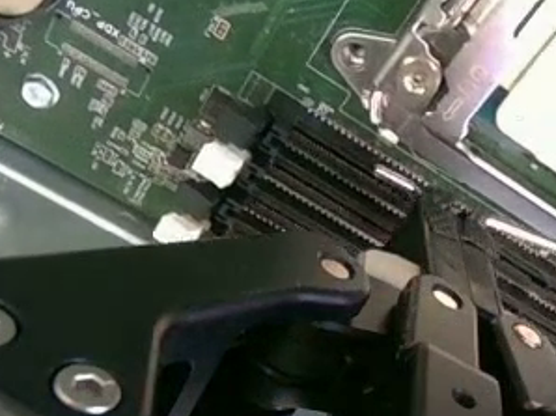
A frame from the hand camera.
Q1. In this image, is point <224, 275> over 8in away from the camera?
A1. nope

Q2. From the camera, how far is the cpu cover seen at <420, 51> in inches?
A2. 5.7in.

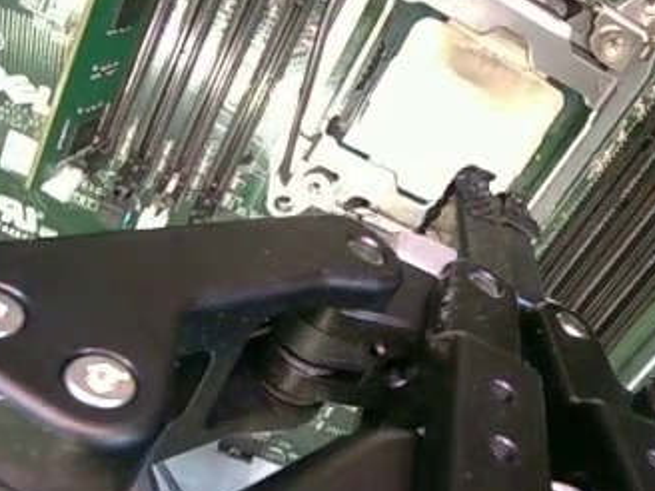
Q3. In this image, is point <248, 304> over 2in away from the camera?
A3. yep

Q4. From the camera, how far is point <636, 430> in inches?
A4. 3.7in.

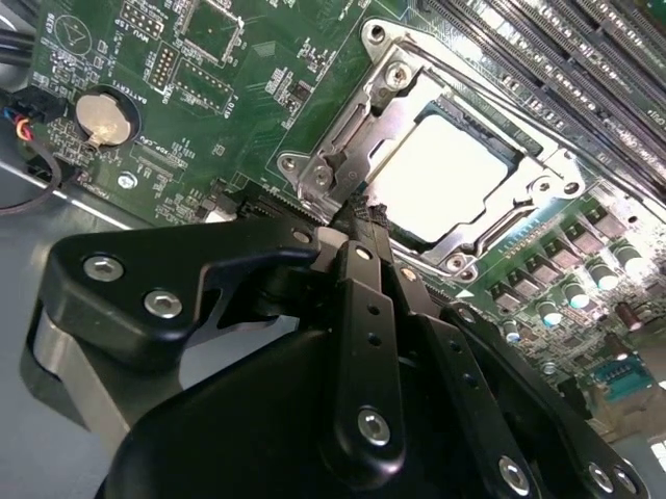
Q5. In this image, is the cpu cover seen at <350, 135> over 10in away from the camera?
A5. nope

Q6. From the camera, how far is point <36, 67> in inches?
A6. 5.8in.

